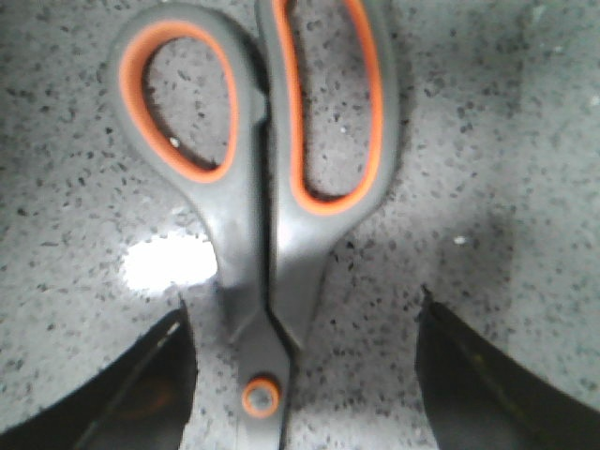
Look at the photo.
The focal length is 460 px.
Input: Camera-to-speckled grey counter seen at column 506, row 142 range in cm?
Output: About 13.2 cm
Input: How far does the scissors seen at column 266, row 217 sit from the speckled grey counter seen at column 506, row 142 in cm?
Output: About 7.1 cm
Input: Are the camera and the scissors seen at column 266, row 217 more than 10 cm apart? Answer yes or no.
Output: Yes
